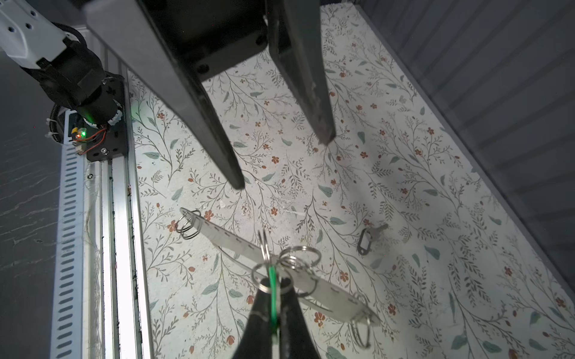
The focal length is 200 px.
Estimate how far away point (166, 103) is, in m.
0.08
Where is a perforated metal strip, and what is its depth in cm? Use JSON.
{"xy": [66, 310], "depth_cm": 30.5}
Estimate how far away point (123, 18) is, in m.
0.07
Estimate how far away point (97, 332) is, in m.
0.30
